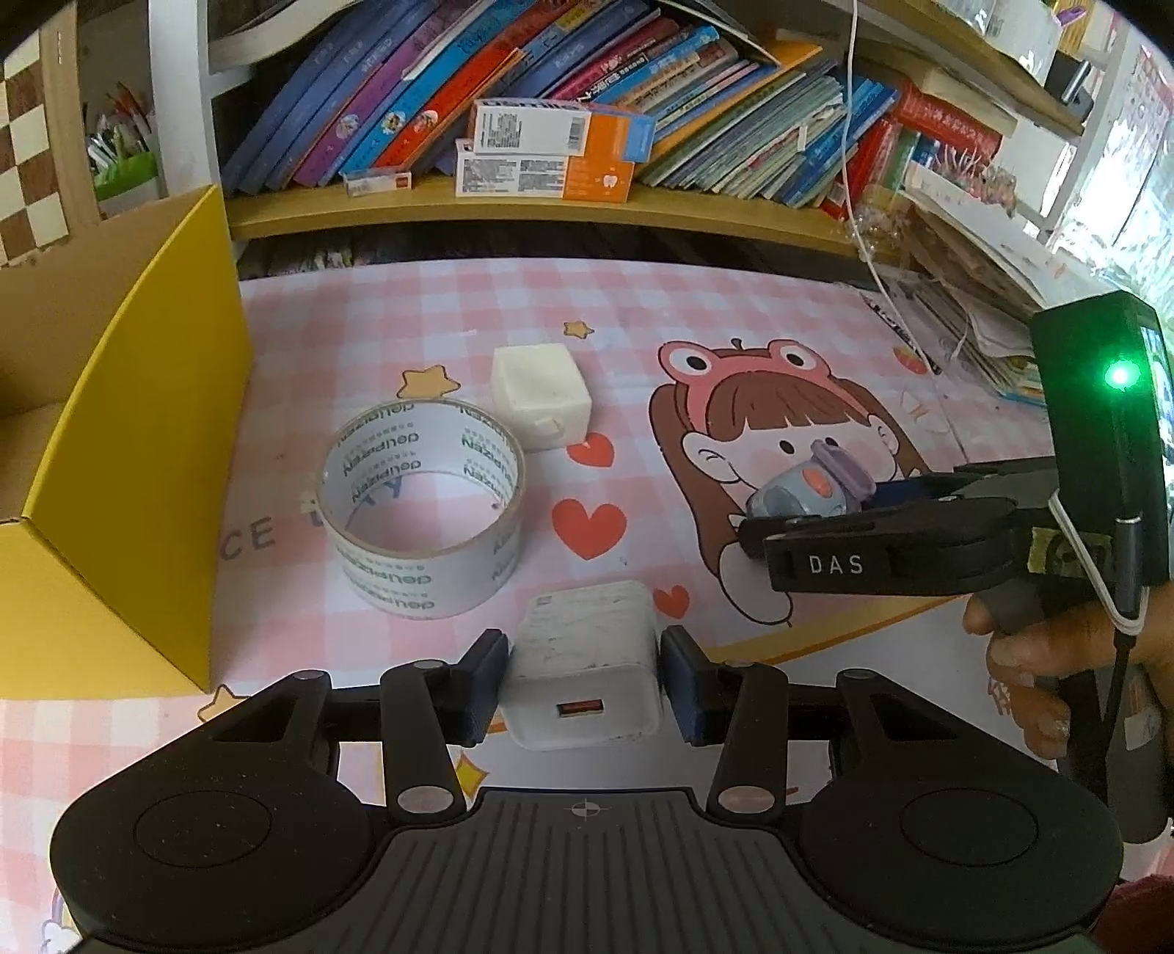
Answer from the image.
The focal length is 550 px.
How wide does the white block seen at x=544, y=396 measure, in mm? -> 48 millimeters wide.
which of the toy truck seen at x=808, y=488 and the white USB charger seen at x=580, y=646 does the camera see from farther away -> The toy truck is further away.
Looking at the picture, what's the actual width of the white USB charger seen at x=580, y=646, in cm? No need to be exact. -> Maybe 3 centimeters.
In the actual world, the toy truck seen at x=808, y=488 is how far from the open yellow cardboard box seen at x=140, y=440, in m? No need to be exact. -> About 0.26 meters.
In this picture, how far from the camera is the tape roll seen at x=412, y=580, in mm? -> Depth: 184 millimeters.
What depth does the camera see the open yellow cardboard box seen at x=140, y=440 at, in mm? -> Roughly 138 millimeters from the viewpoint.
